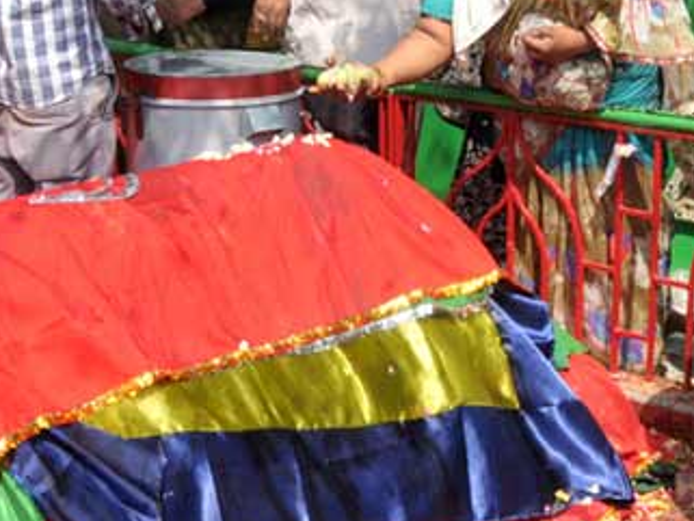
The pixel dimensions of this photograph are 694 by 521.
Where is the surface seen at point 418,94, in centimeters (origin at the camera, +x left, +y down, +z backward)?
(-21, -49, -509)

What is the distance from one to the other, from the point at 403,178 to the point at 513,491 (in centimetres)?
84

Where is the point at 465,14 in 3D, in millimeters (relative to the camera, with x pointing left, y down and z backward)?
(-328, -680, -4747)

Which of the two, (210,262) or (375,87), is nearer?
(210,262)

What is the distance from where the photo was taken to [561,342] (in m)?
4.76

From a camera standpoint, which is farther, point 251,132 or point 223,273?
point 251,132

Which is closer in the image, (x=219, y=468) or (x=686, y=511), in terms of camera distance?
(x=219, y=468)

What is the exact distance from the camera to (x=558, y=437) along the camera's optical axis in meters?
4.30

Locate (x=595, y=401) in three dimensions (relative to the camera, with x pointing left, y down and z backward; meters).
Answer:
(-0.66, 0.37, -4.59)

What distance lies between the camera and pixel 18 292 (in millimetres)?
3571

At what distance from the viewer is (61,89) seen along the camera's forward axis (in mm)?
4789

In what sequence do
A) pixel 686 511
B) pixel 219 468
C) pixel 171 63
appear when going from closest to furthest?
pixel 219 468 < pixel 686 511 < pixel 171 63

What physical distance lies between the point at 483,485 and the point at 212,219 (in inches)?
35.5

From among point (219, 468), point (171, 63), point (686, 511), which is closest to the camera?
point (219, 468)

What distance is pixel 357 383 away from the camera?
400 cm

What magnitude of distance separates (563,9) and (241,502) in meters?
1.69

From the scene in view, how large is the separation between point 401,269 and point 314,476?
0.60 metres

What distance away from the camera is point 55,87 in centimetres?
478

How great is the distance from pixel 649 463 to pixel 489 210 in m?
0.92

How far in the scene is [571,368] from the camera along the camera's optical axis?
4655 mm

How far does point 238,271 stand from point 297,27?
184 cm

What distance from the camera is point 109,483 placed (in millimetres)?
3519

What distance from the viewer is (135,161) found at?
547cm
